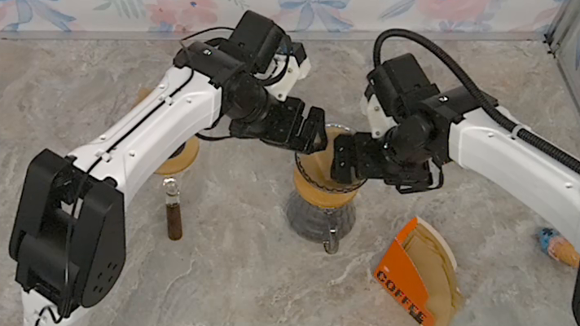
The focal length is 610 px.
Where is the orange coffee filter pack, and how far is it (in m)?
(420, 273), 0.865 m
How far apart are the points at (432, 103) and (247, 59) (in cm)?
21.9
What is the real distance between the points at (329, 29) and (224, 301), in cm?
62.9
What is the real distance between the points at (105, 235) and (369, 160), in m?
0.426
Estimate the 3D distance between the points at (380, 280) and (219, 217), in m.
0.266
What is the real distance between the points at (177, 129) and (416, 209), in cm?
55.5
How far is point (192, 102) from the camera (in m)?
0.631
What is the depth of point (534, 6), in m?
1.247
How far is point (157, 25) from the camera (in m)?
1.270
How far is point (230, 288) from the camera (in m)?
0.913
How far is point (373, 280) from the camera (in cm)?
91.5
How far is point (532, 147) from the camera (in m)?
0.581
